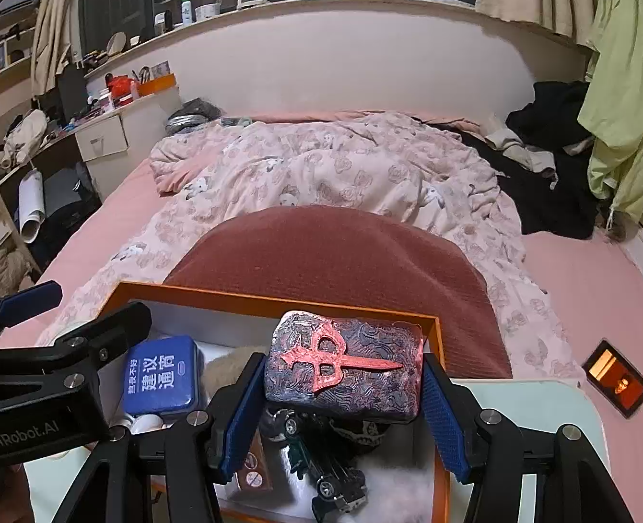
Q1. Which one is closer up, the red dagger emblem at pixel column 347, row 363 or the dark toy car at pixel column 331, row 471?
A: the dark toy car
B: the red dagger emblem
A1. B

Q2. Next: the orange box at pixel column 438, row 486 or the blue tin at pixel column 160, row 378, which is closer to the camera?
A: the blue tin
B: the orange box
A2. B

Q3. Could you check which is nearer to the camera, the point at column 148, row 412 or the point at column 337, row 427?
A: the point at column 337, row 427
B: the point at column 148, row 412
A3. A

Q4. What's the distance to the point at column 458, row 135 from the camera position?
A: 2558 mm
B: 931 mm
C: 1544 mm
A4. B

